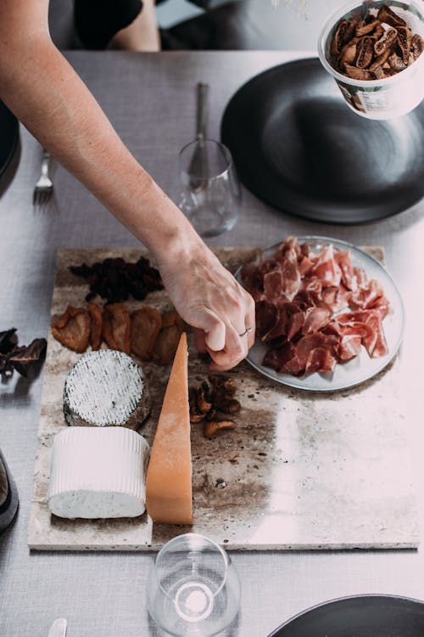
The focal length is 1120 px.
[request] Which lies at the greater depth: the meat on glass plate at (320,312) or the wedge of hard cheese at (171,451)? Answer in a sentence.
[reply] Depth comparison of the meat on glass plate at (320,312) and the wedge of hard cheese at (171,451): the farther is the meat on glass plate.
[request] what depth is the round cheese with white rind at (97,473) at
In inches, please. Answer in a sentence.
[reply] The depth of the round cheese with white rind at (97,473) is 38.0 inches.
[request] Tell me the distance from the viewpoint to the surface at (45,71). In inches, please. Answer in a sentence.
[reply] The distance between the lens and the surface at (45,71) is 39.1 inches.
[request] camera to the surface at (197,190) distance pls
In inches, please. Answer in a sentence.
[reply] The range from the camera to the surface at (197,190) is 45.5 inches.
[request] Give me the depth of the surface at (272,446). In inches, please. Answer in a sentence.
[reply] In this image, the depth of the surface at (272,446) is roughly 41.0 inches.
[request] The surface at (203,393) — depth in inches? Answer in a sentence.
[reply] The surface at (203,393) has a depth from the camera of 41.6 inches.
